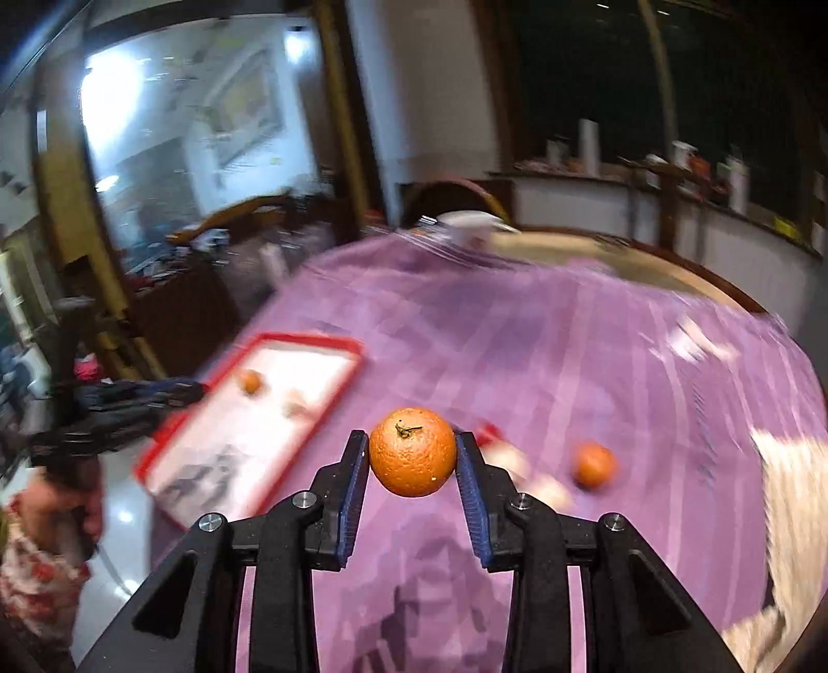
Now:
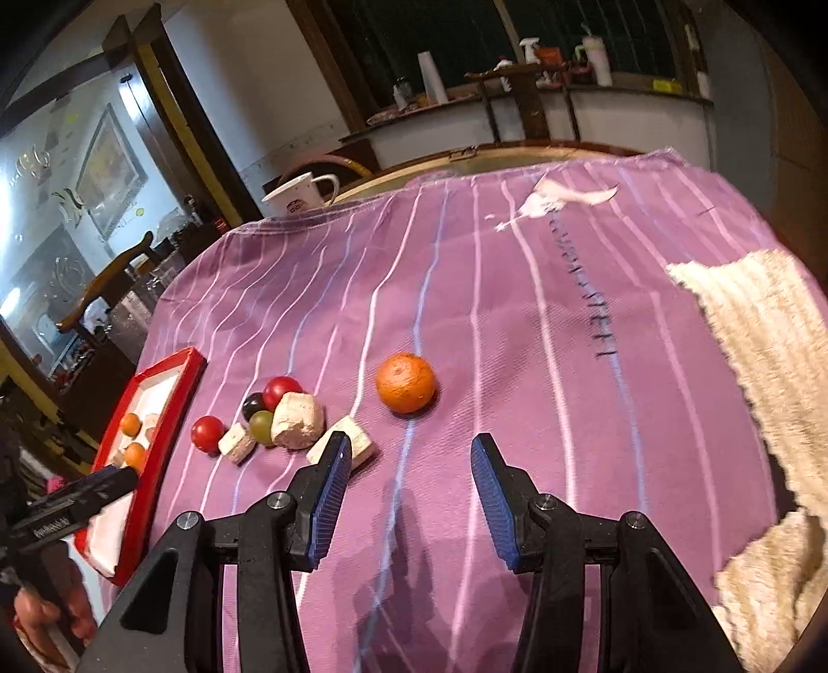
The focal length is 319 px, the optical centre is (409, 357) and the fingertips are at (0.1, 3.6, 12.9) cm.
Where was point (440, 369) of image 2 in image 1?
[615, 463]
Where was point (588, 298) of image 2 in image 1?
[703, 439]
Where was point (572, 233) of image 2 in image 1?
[699, 378]
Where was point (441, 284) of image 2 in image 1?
[612, 388]
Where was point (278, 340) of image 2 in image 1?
[460, 375]
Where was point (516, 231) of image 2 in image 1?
[663, 360]
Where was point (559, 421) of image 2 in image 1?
[669, 524]
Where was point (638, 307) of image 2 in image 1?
[729, 456]
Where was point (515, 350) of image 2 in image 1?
[657, 464]
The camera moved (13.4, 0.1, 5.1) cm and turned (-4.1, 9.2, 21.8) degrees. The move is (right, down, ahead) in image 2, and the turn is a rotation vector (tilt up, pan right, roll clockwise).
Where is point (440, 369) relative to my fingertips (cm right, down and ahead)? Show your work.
In image 1: (615, 463)
Lens distortion: too large to triangulate
Depth ~ 20.6 cm
Right of the camera = (x - centre x) * depth / focal length = (440 - 409) * 20.6 / 319 = 2.0 cm
Down from the camera = (y - centre y) * depth / focal length = (369 - 357) * 20.6 / 319 = 0.8 cm
Offset = (right, down, depth) - fingertips = (2.0, 0.8, 20.6) - (0.1, 3.6, 12.9) = (1.9, -2.8, 7.7) cm
Between the fingers? no
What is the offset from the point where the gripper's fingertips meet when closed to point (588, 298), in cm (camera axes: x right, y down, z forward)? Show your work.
In image 1: (703, 439)
Lens distortion: too large to triangulate
Depth ~ 19.0 cm
Right of the camera ~ 12.2 cm
Down from the camera ~ -4.0 cm
Offset = (right, down, depth) - fingertips = (12.2, -4.0, 19.0) - (0.1, 3.6, 12.9) = (12.1, -7.6, 6.1) cm
Between the fingers? no
